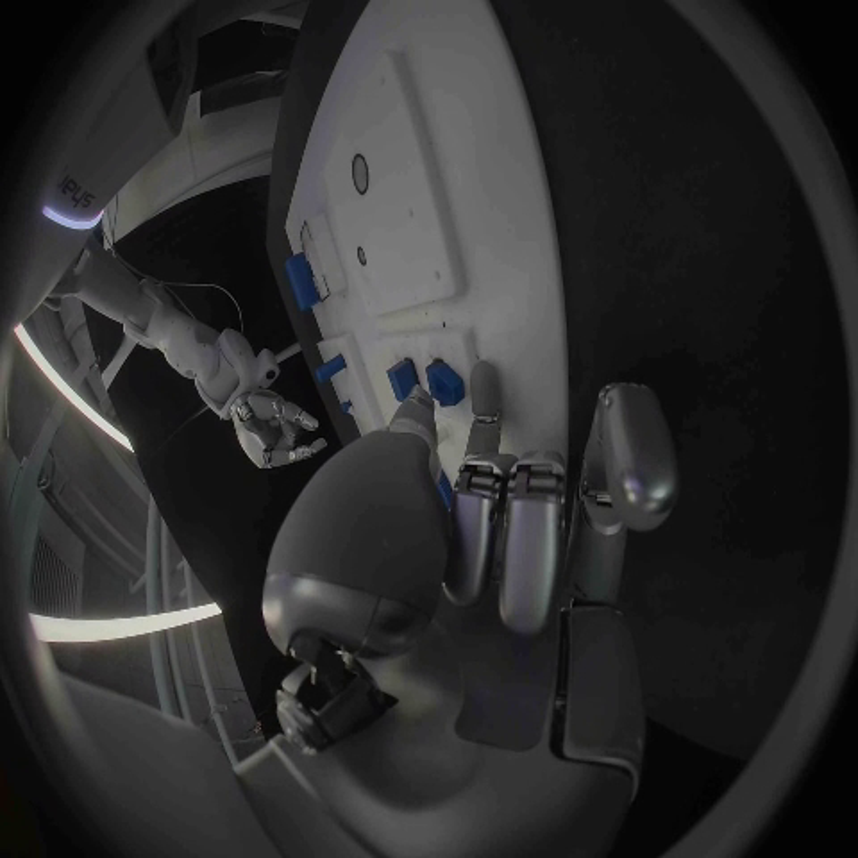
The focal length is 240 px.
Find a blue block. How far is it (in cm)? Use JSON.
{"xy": [445, 385], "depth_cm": 14.0}
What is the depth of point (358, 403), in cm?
32.2
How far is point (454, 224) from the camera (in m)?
0.104
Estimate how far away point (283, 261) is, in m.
0.417
